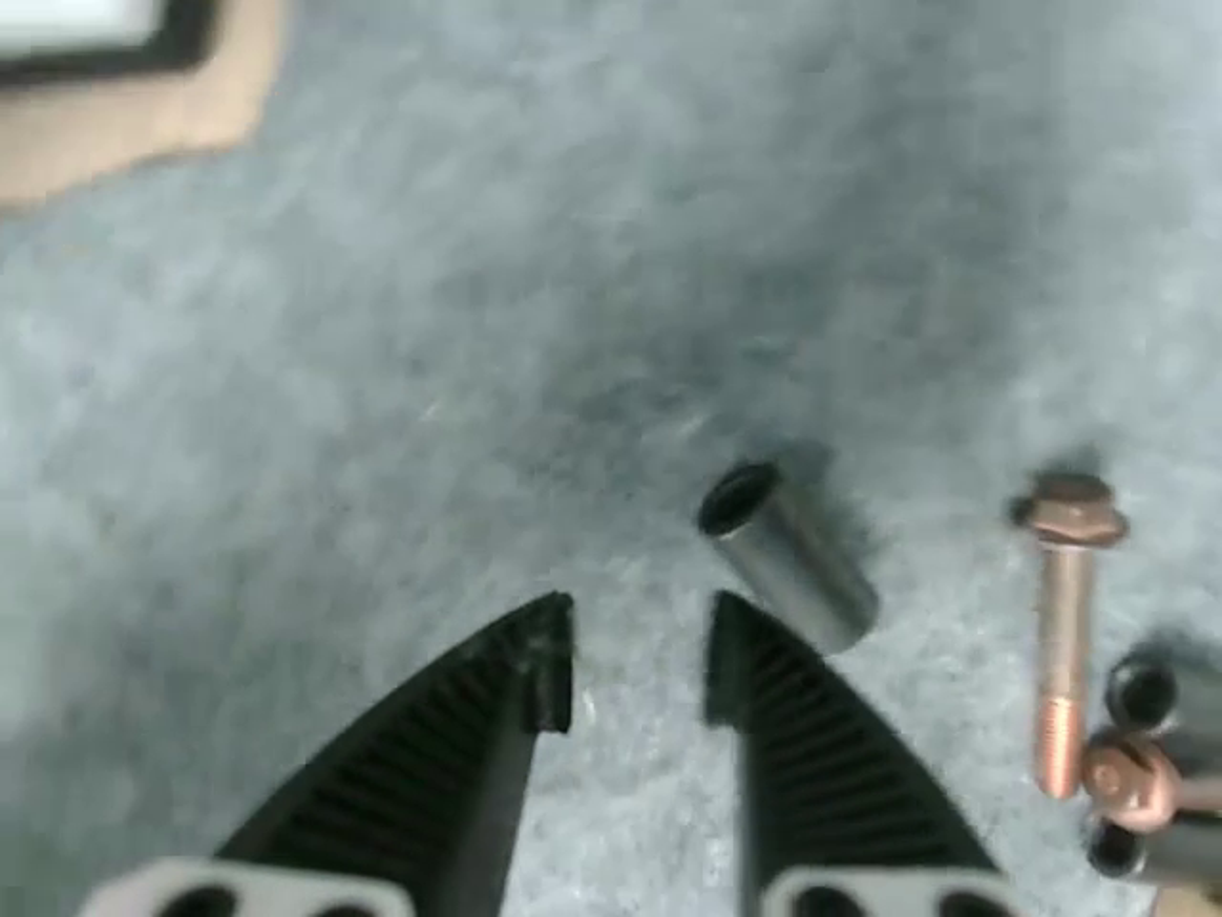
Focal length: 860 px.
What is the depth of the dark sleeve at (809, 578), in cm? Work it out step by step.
Physical span ≈ 3.9 cm
Endpoints: (723, 475), (859, 638)
Apparent span = √((859 - 723)² + (638 - 475)²) = 212 px
Depth = focal length × physical span / apparent span = 860 × 3.9 / 212 = 15.8 cm
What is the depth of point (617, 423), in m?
0.15
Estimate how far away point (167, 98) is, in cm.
12.1
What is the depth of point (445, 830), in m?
0.09
